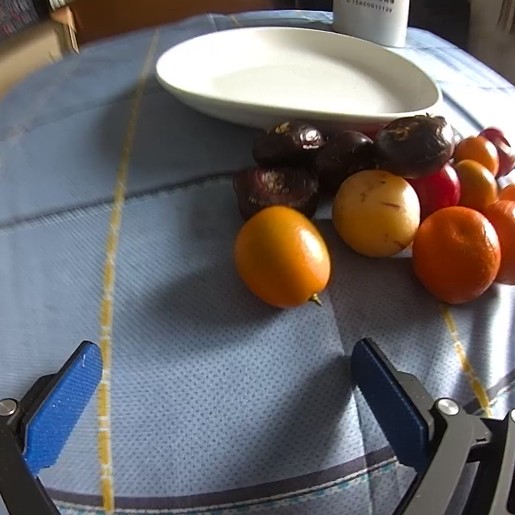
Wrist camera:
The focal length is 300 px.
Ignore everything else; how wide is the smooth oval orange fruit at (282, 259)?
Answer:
roughly 3.5 cm
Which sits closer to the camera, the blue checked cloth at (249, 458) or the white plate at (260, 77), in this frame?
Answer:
the blue checked cloth
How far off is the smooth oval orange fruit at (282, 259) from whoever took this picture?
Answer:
roughly 10.6 cm
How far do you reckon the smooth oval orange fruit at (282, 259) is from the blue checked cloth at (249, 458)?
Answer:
roughly 7.3 cm
